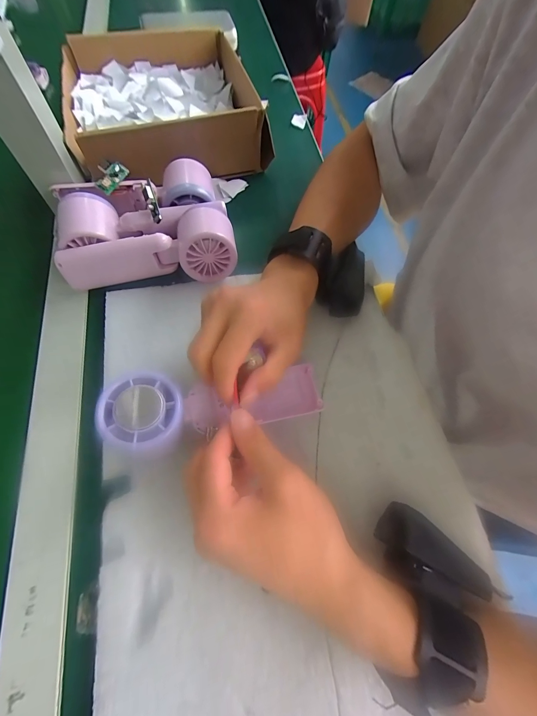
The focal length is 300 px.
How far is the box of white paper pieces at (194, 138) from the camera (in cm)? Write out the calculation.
Edges: (61, 107), (264, 107)
Actual span ~ 25.9 cm
Span in the image = 264 - 61 = 203 px
Depth = focal length * actual span / span in the image = 300 * 25.9 / 203 = 38.3 cm
